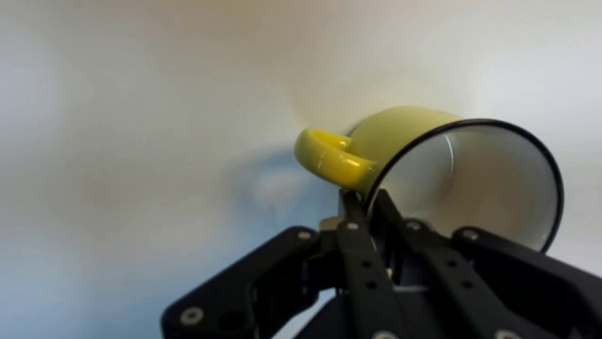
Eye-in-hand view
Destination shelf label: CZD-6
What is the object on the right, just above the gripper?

A yellow mug

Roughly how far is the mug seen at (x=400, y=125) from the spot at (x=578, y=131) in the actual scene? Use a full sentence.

Taking depth into account, the mug seen at (x=400, y=125) and the spot at (x=578, y=131) are 158 mm apart.

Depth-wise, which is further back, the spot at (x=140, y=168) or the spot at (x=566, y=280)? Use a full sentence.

Given the spot at (x=140, y=168) and the spot at (x=566, y=280), the farther one from the lens is the spot at (x=140, y=168).

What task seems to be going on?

The gripper seems to be picking up or placing a yellow mug.

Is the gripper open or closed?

The gripper looks closed, with its fingertips together at the mug's rim.

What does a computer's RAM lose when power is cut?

Its stored data

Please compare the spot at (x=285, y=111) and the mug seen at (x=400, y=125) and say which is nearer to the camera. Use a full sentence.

In the comparison between the spot at (x=285, y=111) and the mug seen at (x=400, y=125), the closer to the camera is the mug seen at (x=400, y=125).

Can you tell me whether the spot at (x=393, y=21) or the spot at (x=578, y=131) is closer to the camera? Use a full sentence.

Between the spot at (x=393, y=21) and the spot at (x=578, y=131), the one closer to the camera is the spot at (x=393, y=21).

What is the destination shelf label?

The destination shelf label is CZD-6.

